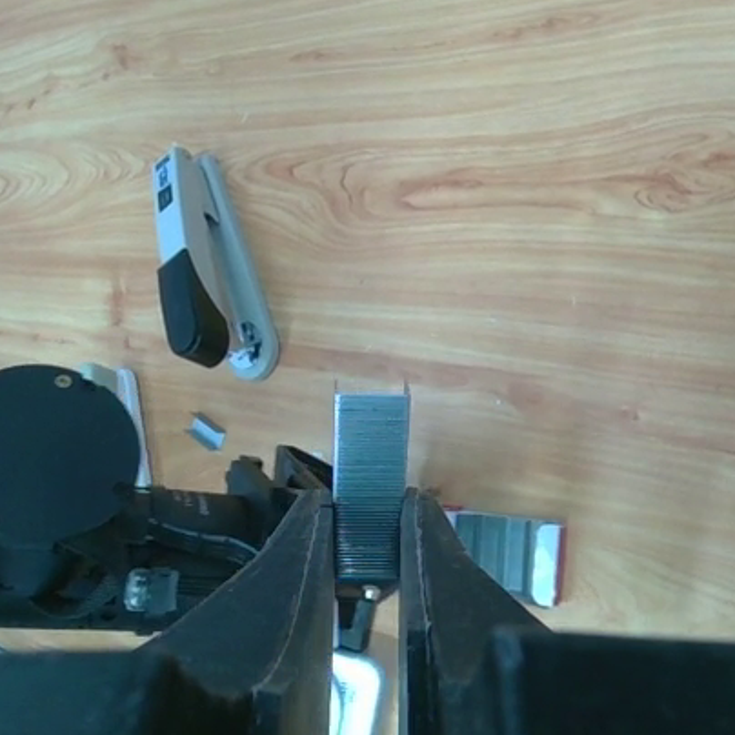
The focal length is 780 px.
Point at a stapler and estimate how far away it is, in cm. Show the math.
Position in the image: (219, 321)
Edge pixels: (164, 157), (233, 370)
Span in the image = sqrt((233 - 164)^2 + (370 - 157)^2) = 224 px
Actual span: about 13.7 cm
Depth = focal length * actual span / span in the image = 780 * 13.7 / 224 = 47.7 cm
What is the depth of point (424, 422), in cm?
40.7
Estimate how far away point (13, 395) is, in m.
0.221
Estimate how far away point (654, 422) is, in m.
0.341
